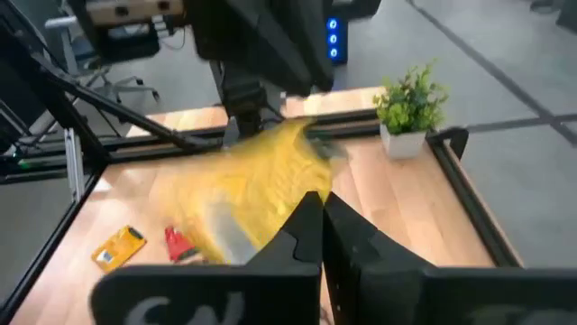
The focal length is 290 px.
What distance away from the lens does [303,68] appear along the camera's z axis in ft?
0.438

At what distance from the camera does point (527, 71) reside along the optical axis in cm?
220.2

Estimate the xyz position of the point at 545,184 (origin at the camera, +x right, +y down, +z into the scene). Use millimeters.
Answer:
(1304, 116, 1457)

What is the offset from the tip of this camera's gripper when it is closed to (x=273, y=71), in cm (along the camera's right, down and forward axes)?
(-1.7, -6.3, 3.6)

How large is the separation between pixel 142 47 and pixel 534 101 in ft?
8.203

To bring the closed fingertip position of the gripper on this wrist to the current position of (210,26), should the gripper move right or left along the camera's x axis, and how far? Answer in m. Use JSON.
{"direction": "left", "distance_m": 0.052}

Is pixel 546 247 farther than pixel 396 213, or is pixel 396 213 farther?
pixel 546 247

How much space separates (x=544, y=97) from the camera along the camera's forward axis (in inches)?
76.87

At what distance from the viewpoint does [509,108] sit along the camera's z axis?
6.297 ft

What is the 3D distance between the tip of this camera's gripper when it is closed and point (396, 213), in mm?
423

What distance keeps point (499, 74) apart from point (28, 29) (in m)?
2.752

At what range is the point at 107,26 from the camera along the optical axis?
0.503 feet

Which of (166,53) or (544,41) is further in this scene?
(166,53)

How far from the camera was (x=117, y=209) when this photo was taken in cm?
57.7

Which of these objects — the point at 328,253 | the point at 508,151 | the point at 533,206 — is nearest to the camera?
the point at 328,253

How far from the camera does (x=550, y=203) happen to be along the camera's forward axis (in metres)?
1.379

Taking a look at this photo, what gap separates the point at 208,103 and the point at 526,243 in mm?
2193

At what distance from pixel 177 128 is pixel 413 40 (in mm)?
2822

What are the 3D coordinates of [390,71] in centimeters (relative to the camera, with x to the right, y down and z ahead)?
(88.4, -75.8, 247.1)

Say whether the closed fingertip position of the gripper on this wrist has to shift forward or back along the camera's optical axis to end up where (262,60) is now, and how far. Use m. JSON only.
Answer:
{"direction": "forward", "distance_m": 0.037}

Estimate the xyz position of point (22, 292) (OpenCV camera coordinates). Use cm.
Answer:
(-42.5, 21.1, 46.8)

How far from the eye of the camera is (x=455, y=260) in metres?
0.418

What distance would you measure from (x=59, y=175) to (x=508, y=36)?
3441 millimetres

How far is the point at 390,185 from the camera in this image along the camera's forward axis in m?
0.531

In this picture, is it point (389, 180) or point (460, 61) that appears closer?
point (389, 180)

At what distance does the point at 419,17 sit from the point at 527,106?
1.821 metres

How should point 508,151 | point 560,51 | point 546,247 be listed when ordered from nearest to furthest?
point 546,247 → point 508,151 → point 560,51
